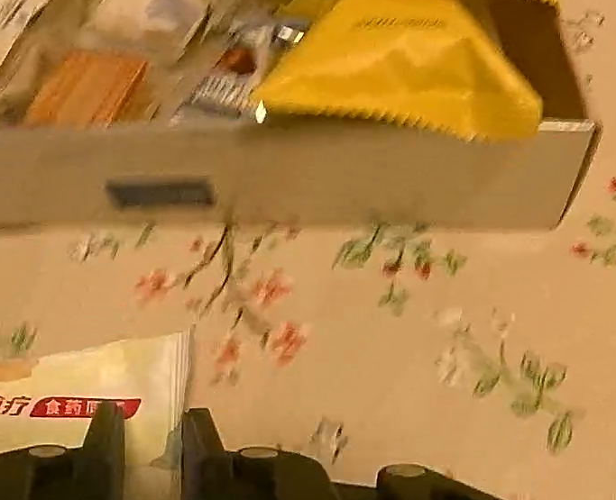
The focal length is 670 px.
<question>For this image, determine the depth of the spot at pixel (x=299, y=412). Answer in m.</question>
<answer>0.176 meters</answer>
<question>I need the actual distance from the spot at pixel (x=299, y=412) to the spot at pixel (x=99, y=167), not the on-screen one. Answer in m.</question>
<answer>0.090 meters</answer>
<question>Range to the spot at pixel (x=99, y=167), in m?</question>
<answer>0.186 meters</answer>
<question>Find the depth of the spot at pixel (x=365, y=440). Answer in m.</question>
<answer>0.172 meters</answer>
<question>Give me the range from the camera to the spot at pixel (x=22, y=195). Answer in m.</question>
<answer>0.198 meters</answer>
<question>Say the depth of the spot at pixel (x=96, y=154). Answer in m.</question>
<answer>0.182 meters</answer>
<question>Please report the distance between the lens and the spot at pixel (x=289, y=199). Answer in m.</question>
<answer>0.197 meters</answer>
